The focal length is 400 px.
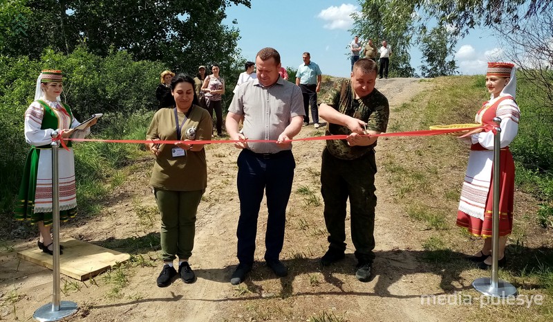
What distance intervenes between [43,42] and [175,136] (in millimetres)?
16887

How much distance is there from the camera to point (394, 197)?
603 cm

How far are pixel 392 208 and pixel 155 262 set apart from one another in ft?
10.7

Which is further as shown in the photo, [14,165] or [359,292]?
[14,165]

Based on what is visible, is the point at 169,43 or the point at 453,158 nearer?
the point at 453,158

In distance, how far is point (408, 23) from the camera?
9.86 meters

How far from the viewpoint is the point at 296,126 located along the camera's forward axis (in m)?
3.38

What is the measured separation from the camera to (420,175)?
6742mm

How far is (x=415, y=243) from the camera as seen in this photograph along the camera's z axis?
4605 mm

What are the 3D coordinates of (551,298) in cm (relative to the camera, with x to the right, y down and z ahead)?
(232, 116, 337)

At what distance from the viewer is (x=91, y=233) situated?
5.43 metres

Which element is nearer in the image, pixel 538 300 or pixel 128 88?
pixel 538 300

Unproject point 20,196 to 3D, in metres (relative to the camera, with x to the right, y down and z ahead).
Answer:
(-2.84, 0.39, 4.44)

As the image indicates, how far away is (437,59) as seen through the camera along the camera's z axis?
38.1m

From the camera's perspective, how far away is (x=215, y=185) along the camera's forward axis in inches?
275

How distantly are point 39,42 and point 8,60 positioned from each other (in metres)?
7.70

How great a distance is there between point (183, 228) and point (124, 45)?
17632 mm

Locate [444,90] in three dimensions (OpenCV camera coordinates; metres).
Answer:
(6.05, -2.55, 14.45)

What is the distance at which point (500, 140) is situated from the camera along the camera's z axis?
11.2ft

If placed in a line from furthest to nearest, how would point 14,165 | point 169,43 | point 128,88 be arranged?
point 169,43, point 128,88, point 14,165

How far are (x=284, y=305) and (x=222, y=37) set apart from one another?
16.2 metres

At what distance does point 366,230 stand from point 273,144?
4.03ft

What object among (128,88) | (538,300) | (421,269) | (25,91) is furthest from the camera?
(128,88)
